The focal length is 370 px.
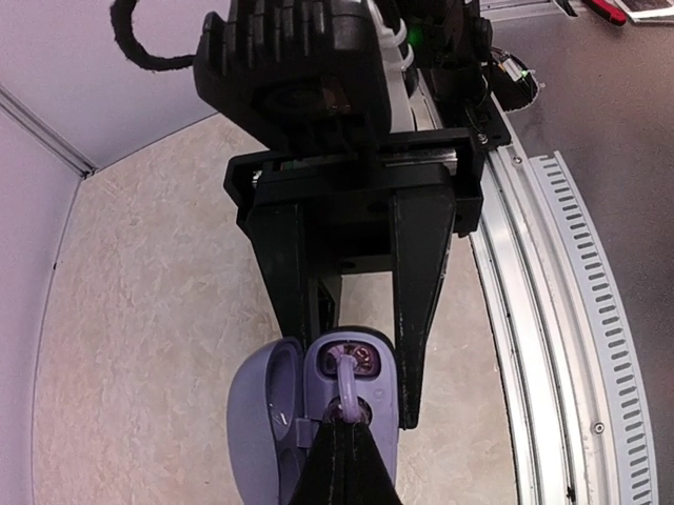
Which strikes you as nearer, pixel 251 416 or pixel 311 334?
pixel 251 416

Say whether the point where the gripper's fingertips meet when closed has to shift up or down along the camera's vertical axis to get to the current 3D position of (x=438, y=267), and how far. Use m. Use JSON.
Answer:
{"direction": "up", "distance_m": 0.046}

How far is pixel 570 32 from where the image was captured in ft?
1.37

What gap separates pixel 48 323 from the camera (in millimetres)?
518

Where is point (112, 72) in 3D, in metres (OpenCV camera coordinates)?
(-0.415, -0.333, 0.539)

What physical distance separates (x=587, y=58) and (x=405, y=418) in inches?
21.15

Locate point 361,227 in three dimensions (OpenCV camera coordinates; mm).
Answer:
(9, -10, 143)

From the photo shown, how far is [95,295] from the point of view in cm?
49.6

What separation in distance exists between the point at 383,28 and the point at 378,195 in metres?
0.06

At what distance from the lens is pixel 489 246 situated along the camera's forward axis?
33.8 centimetres

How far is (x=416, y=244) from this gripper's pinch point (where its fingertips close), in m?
0.06

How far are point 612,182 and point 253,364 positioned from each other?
396 millimetres

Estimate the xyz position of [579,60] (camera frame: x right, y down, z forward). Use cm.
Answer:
(33.4, -26.7, 39.1)

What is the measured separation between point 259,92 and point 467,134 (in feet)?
0.28

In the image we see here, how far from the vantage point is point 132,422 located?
380mm

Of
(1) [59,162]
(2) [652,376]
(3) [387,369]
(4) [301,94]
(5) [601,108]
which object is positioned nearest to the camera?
(4) [301,94]

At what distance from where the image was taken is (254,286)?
403 millimetres

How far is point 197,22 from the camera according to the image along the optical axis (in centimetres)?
49.6

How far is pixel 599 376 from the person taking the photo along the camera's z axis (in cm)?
25.1

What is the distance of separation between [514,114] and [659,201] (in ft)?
0.65

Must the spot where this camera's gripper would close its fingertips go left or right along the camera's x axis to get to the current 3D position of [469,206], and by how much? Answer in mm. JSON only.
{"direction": "right", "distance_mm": 50}

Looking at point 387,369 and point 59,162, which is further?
point 59,162

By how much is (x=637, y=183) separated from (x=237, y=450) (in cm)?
42.6

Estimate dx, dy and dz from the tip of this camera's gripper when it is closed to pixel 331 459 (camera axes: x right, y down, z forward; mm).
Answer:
(-3, -5, -20)

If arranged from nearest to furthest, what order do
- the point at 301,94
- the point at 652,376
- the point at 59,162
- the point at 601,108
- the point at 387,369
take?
the point at 301,94 → the point at 387,369 → the point at 652,376 → the point at 601,108 → the point at 59,162

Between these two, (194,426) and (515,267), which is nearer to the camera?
(515,267)

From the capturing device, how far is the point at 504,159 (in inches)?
14.47
